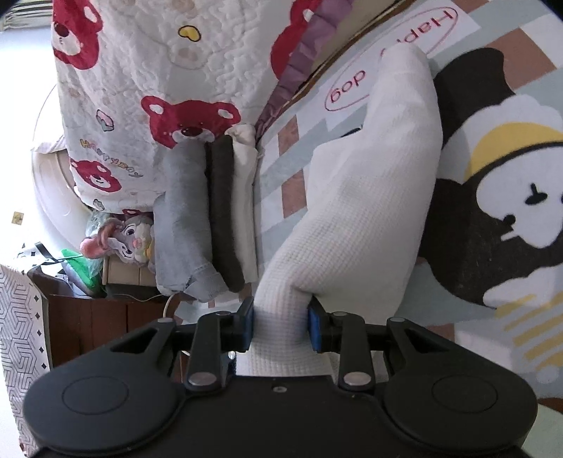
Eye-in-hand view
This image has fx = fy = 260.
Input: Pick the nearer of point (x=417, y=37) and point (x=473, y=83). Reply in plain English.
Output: Comparing point (x=417, y=37) and point (x=473, y=83), the smaller distance from the camera belongs to point (x=473, y=83).
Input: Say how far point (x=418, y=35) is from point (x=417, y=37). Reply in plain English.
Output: A string stretched from point (x=418, y=35) to point (x=417, y=37) would measure 0.5 centimetres.
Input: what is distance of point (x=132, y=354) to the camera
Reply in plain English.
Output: The range from the camera to point (x=132, y=354) is 6.0 centimetres.
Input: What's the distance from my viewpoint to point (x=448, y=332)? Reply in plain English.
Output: Relative to the camera, point (x=448, y=332) sits at a depth of 19.2 centimetres.
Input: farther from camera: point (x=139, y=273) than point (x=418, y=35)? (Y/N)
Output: Y
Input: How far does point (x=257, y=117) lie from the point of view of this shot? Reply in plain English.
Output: Point (x=257, y=117) is at a depth of 55.0 centimetres.
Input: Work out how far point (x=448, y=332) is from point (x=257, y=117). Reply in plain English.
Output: Between point (x=448, y=332) and point (x=257, y=117), the distance is 54.7 centimetres.
